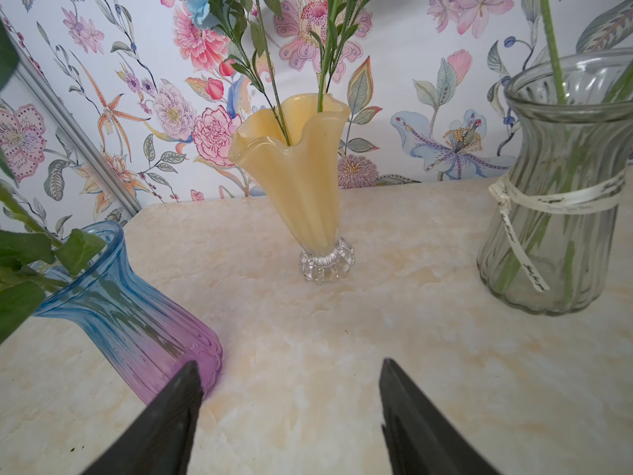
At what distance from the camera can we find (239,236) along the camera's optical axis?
55.7cm

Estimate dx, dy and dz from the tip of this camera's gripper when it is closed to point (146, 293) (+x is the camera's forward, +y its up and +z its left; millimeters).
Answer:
(153, -5, 161)

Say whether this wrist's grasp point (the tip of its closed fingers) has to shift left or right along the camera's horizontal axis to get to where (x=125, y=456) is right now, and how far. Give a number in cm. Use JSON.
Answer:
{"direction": "left", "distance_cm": 3.4}

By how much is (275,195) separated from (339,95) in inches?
9.94

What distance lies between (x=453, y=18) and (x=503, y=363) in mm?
406

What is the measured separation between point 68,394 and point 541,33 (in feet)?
2.74

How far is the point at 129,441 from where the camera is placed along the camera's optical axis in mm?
62

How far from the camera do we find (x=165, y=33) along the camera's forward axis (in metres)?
0.46

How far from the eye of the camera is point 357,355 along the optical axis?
329 millimetres

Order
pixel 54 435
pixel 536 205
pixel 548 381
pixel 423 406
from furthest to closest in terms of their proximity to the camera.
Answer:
pixel 54 435 > pixel 548 381 > pixel 536 205 > pixel 423 406

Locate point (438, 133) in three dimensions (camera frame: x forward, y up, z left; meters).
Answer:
(0.475, 0.168, -0.207)

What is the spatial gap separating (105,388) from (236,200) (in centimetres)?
44.0

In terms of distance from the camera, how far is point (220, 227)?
60.0 centimetres

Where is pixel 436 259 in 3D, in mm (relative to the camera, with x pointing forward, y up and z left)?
(397, -28, -166)

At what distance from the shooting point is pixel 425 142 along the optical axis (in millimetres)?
489

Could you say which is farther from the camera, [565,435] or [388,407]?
[565,435]

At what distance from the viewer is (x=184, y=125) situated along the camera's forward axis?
0.58 meters

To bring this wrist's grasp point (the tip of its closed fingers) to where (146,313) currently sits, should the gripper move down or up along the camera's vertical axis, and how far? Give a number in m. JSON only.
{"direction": "down", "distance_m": 0.022}

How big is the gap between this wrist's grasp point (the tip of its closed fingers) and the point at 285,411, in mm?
249

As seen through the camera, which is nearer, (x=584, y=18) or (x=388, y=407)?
(x=388, y=407)

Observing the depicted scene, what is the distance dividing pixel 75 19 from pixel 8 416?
69.4cm

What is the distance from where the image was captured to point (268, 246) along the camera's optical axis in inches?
20.13

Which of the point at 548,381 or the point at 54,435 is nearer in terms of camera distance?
the point at 548,381

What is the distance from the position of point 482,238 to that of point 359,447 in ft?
0.99

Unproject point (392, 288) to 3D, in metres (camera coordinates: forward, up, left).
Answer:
(0.381, -0.065, -0.102)

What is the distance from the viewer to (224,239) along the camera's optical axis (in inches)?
22.12

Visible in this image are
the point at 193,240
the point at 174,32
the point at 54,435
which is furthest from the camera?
the point at 193,240
